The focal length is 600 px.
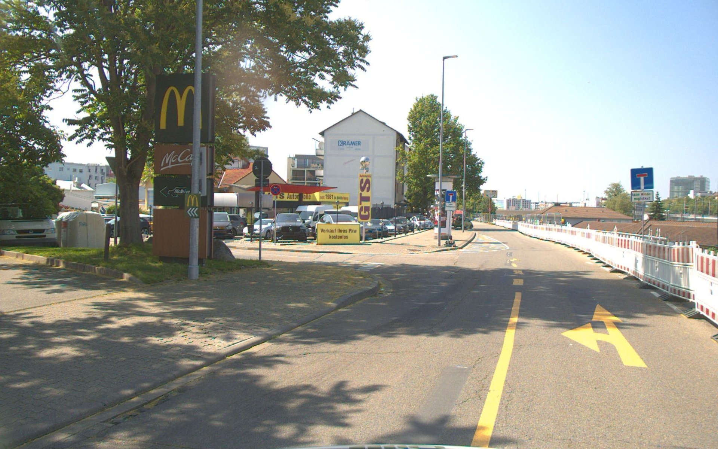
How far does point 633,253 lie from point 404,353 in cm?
1150

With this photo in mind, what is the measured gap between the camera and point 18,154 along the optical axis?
19493 mm

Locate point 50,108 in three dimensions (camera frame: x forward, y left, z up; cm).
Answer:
(1414, 736, 250)

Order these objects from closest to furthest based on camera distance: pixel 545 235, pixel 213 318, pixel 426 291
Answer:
pixel 213 318
pixel 426 291
pixel 545 235

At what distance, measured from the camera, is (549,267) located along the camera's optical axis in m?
19.5

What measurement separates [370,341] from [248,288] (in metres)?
4.58

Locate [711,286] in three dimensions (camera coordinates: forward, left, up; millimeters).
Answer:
(9316, -5351, -957)

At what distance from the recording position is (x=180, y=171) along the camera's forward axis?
1432 cm

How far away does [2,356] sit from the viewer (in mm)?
6238

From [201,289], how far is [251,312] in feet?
8.38

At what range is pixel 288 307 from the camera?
1028 centimetres

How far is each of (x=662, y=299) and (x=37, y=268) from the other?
13.9 meters

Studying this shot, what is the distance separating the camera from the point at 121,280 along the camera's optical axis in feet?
39.8

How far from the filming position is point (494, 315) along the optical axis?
1013cm

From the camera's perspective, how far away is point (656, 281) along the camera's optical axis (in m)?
13.5

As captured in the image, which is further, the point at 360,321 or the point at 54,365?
the point at 360,321

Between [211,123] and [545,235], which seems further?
[545,235]

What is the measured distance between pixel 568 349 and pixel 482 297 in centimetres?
481

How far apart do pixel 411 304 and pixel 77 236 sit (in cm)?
1638

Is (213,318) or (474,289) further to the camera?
(474,289)

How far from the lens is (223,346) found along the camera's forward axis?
731 centimetres

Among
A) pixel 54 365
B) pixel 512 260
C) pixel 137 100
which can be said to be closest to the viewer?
pixel 54 365

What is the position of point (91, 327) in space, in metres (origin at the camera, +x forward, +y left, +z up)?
(7.69, 3.48, -1.30)
